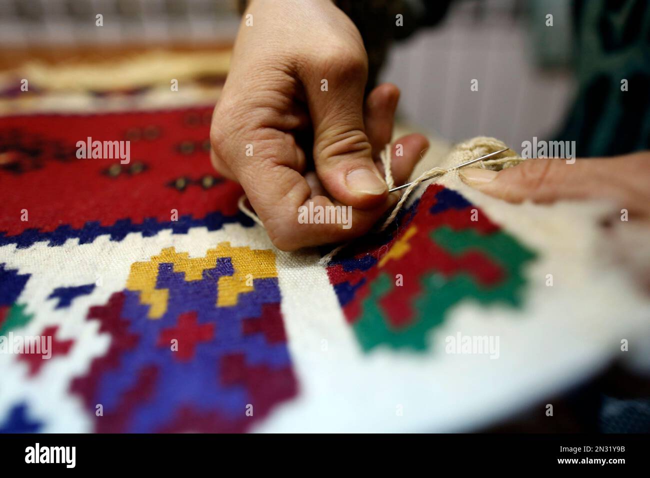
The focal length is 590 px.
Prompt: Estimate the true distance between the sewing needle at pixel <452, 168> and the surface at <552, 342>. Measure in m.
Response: Approximately 0.082 meters.

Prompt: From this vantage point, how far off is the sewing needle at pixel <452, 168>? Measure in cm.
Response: Looks like 22.2 centimeters.

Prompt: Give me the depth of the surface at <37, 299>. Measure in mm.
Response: Approximately 206 millimeters.

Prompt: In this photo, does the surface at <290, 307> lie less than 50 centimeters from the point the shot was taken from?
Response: yes

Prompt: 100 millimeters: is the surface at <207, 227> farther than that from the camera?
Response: yes

